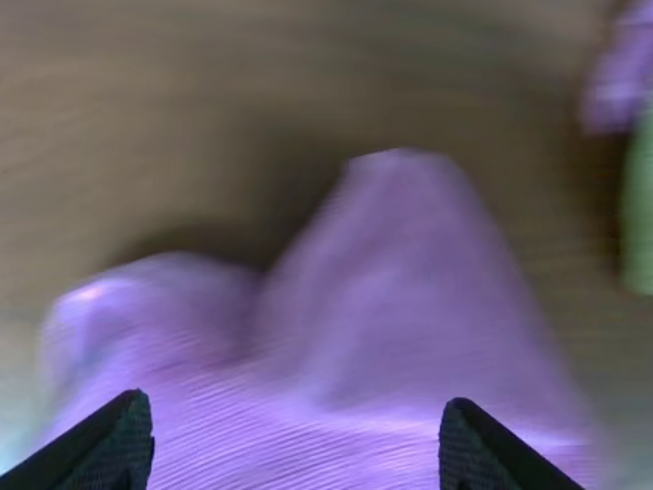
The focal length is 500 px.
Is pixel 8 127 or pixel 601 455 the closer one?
pixel 8 127

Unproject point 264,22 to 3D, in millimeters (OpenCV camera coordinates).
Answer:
(-25, -90, 202)

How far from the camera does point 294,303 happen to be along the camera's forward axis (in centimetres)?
18.4

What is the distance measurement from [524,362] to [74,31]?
0.720ft

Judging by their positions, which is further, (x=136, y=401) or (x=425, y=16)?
(x=425, y=16)

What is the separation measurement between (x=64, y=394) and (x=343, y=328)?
3.96 inches

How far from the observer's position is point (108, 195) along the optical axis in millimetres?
179

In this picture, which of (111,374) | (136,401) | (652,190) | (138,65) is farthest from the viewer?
(652,190)

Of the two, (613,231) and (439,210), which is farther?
(613,231)

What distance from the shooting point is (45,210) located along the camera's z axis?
173mm

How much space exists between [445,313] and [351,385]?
4.8 centimetres

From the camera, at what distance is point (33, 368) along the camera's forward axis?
166 mm

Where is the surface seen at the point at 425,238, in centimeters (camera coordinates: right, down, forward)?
(3.8, -0.2, 20.0)

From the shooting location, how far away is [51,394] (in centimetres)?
16.7

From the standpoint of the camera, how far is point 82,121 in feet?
0.59

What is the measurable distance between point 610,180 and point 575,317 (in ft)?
0.22

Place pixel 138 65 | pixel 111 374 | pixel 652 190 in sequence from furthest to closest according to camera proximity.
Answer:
pixel 652 190 → pixel 138 65 → pixel 111 374

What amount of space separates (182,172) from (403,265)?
0.09m

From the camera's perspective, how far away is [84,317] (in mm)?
165

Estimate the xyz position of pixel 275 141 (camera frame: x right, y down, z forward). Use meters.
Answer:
(-0.020, -0.041, 0.198)

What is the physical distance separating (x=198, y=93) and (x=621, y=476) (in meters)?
0.24

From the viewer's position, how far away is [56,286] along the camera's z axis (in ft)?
0.56

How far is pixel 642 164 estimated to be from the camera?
22.1 centimetres
